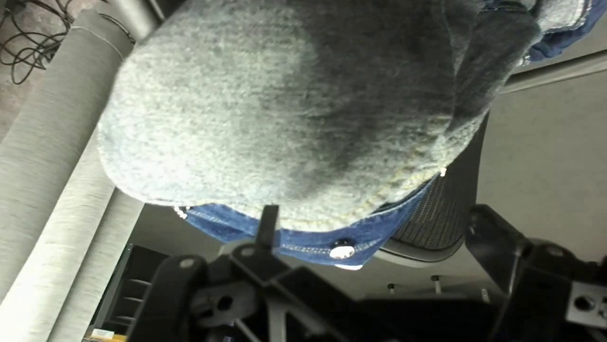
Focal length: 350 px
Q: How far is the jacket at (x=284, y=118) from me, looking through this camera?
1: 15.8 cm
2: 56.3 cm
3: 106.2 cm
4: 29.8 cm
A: 1: 15.8 cm
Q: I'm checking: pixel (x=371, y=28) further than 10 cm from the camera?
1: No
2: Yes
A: 2: Yes
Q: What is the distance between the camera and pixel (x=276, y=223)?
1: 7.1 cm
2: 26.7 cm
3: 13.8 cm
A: 3: 13.8 cm
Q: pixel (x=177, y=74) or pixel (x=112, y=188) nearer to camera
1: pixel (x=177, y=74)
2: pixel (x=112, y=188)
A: 1: pixel (x=177, y=74)
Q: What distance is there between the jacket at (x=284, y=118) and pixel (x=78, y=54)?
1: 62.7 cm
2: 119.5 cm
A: 2: 119.5 cm
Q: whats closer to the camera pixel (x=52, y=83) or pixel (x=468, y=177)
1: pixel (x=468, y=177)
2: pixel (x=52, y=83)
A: 1: pixel (x=468, y=177)
